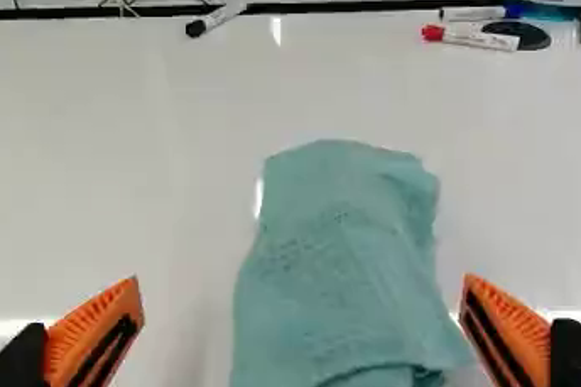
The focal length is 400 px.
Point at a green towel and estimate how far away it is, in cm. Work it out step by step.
Location: (340, 301)
Edges: (233, 310), (446, 310)
Span in the image = 446 − 233 = 213 px
Actual span ≈ 12.0 cm
Distance = focal length × actual span / span in the image = 400 × 12.0 / 213 = 22.5 cm
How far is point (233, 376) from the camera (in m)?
0.21
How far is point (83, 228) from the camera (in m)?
0.31
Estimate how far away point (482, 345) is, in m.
0.16
